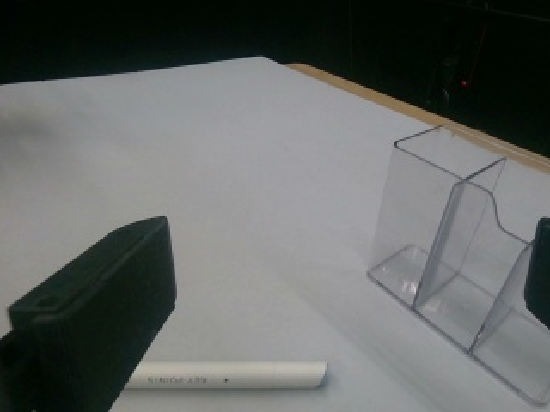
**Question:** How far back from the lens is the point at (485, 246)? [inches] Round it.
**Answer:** Close to 7 inches.

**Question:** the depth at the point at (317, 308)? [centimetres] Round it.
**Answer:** The camera is 24 centimetres from the point at (317, 308).

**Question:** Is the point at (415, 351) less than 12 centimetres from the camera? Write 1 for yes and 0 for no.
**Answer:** 0

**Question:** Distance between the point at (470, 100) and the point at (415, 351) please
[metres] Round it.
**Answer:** They're about 2.19 metres apart.

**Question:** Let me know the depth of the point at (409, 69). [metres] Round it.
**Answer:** 1.53 metres from the camera.

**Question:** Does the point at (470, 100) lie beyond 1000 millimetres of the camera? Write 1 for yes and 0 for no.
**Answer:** 1

